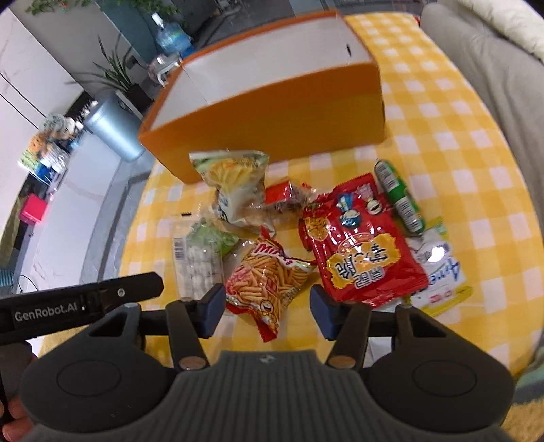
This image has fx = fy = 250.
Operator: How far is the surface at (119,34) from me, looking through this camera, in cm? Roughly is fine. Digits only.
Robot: 144
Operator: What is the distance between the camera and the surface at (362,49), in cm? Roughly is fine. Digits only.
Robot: 22
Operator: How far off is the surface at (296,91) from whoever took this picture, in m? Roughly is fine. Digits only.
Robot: 0.22
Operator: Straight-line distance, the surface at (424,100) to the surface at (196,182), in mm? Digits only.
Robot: 363
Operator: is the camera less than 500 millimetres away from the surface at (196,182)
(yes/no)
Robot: Yes
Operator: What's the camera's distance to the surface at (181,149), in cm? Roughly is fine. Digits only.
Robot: 30
